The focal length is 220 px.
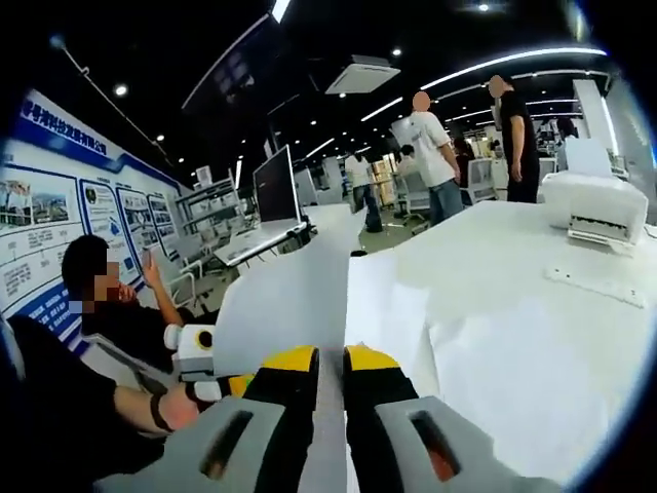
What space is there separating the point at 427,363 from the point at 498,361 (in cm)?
9.7

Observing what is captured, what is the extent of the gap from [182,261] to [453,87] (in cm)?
662.3

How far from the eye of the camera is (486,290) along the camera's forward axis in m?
0.311

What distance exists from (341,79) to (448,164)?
2.091 meters

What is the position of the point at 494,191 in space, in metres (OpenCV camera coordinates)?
(2.032, -0.714, 2.022)

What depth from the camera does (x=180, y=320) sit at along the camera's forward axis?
0.668m

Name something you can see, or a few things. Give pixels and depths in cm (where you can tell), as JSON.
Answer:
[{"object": "white tabletop", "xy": [576, 339]}, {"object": "white printer", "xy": [598, 205]}, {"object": "monitor", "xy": [275, 185], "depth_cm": 69.8}, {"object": "seated person", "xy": [108, 308]}]

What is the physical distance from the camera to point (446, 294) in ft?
1.147

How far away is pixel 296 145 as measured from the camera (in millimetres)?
4983

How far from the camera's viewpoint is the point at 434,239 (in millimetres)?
606

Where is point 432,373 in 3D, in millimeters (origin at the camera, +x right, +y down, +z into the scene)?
(127, 152, 212)

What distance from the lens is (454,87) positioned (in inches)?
129.87

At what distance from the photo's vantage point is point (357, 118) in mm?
4713

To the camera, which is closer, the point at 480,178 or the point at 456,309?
the point at 456,309

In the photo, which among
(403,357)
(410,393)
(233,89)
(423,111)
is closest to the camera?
(410,393)

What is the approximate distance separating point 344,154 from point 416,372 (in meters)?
5.379

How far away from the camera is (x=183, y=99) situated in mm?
1926

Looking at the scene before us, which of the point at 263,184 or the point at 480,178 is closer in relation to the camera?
the point at 263,184
